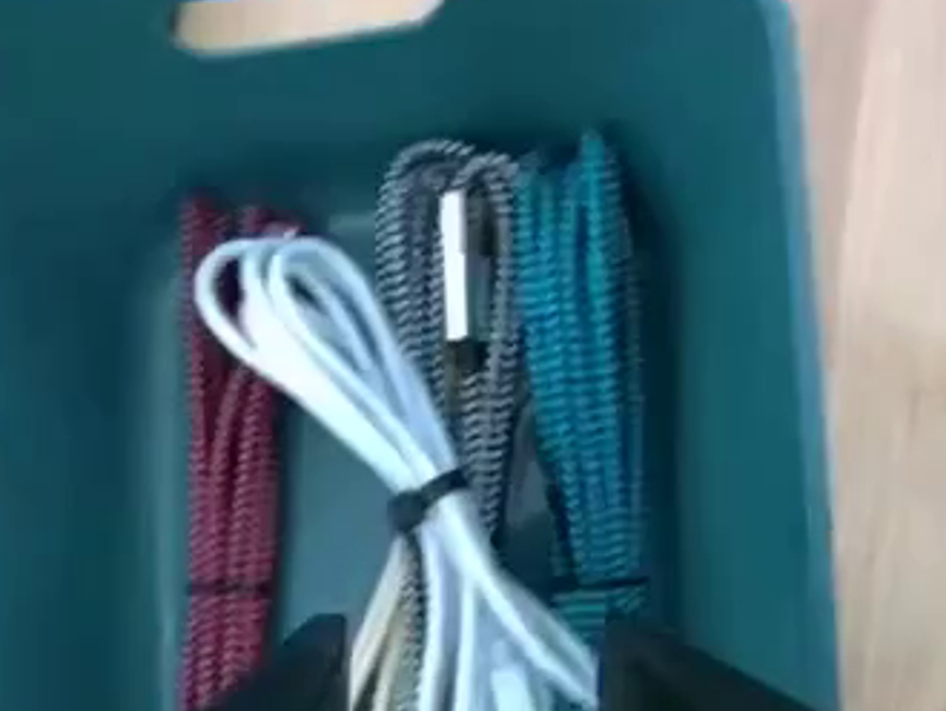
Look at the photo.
Alignment to the small teal bin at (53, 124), two components please: lateral and vertical. Write numbers in words.
=> left by seven centimetres; up by six centimetres
how far do the fingers have to go forward to get to the small teal bin
Write numbers in words.
=> eight centimetres
